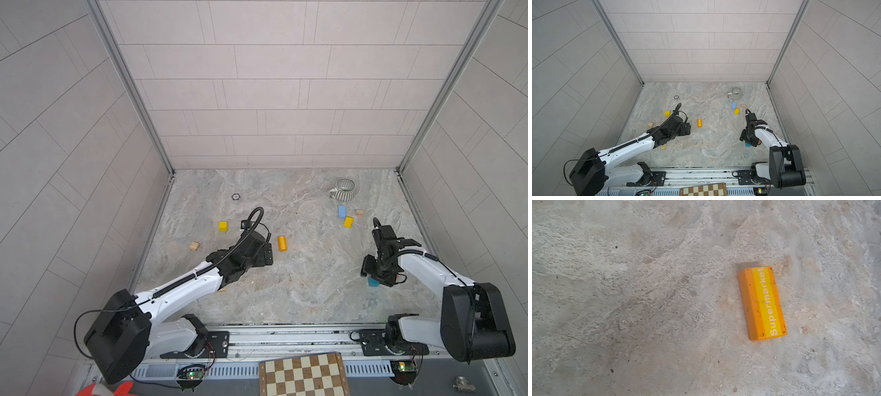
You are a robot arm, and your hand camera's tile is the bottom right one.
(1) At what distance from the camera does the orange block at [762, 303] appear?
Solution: roughly 20 centimetres
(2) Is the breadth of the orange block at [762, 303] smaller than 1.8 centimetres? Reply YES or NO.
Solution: NO
